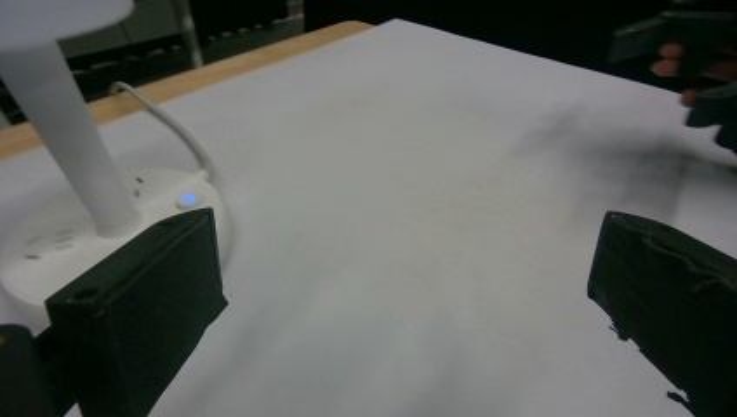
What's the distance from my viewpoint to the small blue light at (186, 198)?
About 23.5 cm.

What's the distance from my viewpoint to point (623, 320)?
About 7.8 cm.

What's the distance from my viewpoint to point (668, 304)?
About 6.8 cm.

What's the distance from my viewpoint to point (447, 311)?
About 22.1 cm.

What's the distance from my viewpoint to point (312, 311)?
About 21.6 cm.

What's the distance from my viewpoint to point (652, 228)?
About 7.5 cm.

